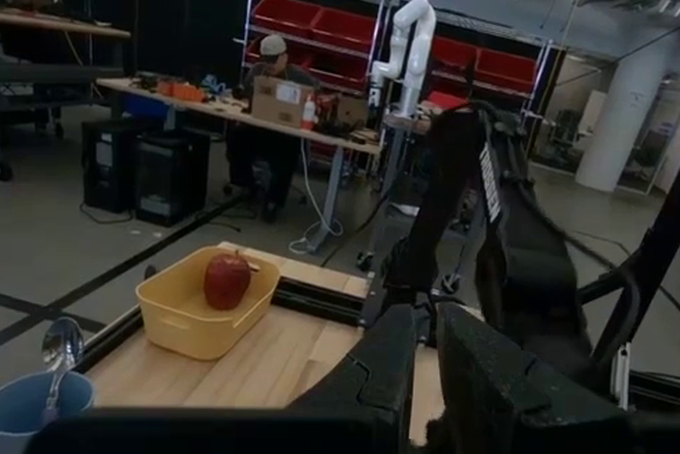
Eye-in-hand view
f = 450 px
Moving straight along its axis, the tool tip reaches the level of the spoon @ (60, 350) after 25cm.
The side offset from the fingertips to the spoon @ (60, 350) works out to 32cm left.
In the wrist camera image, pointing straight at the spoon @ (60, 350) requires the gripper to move down.
